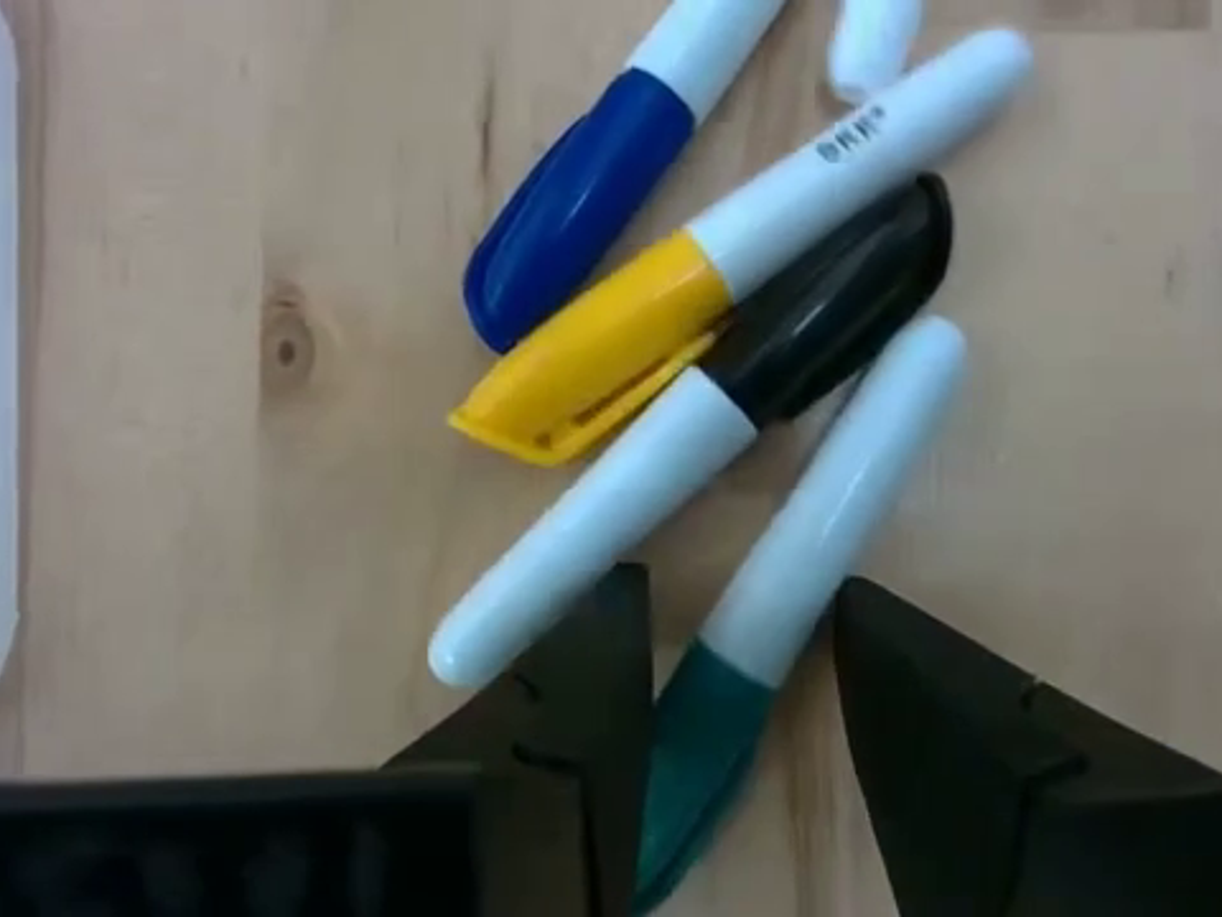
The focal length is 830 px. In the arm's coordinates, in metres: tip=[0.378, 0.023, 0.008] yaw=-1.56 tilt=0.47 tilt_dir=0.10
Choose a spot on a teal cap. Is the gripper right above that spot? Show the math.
Teal cap: at (714, 739)
Where the gripper would land: (755, 609)
Error right in the picture ≈ -0.006 m
Error up in the picture ≈ -0.014 m
Picture right, in the arm's axes = (cos(yaw), sin(yaw)) = (cos(-1.56), sin(-1.56)) = (0.011, -1.000)
Picture up, in the arm's axes = (-sin(yaw), cos(yaw)) = (1.000, 0.011)
Move = error right * picture right + error up * picture up = -0.006 * (0.011, -1.000) + (-0.014) * (1.000, 0.011) = (-0.014, 0.006) m
Target = tip + move = (0.378, 0.023) + (-0.014, 0.006) = (0.364, 0.029) m
Length of the move = sqrt((-0.014)^2 + 0.006^2) = 0.015 m
Lined up (within 0.02 m)? 0.015 < 0.02, so yes
